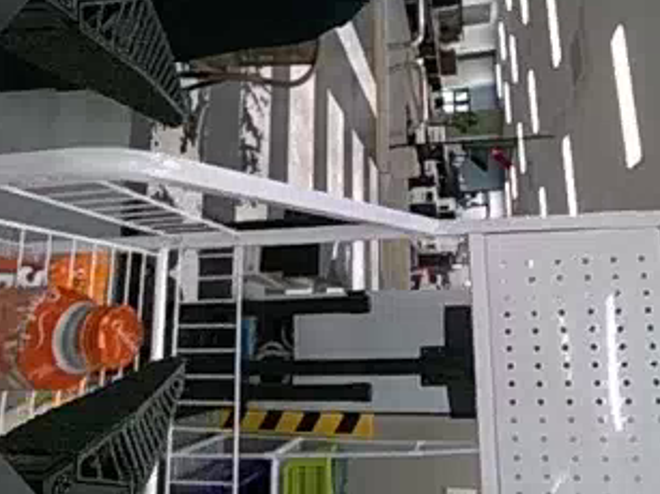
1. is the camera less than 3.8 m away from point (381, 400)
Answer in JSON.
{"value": true}
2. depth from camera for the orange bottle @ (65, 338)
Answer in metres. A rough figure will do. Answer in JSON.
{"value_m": 0.3}
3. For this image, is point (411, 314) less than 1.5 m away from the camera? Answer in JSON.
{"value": false}
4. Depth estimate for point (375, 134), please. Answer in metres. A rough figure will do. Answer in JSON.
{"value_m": 6.6}
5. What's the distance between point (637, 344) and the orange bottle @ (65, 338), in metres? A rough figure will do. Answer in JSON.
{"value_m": 0.4}
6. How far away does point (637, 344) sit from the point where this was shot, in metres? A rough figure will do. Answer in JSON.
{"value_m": 0.4}
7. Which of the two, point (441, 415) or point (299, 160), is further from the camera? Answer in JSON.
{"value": "point (299, 160)"}
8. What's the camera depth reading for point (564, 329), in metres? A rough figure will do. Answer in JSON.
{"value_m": 0.4}
